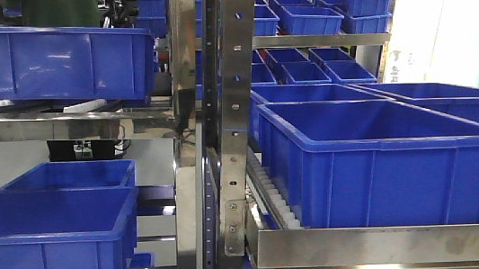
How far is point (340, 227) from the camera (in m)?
0.746
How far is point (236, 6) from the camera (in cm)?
69.6
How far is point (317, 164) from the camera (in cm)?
71.3
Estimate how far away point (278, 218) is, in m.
0.878
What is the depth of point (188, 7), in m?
0.674
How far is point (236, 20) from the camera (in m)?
0.704
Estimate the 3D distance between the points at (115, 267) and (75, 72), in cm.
53.0
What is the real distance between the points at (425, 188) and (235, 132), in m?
0.334
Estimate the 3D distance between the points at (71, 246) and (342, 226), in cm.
49.6
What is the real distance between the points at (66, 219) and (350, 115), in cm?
78.4
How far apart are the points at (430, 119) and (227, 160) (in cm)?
45.7
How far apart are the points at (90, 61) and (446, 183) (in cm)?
84.3
